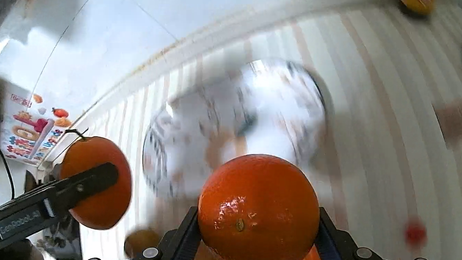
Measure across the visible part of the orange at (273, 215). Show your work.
Actual size ~ 5.7 cm
Endpoints: (198, 215), (319, 215)
Apparent size = 319 - 198 = 121 px
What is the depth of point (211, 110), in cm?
29.9
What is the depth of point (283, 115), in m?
0.254
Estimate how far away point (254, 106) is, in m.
0.273
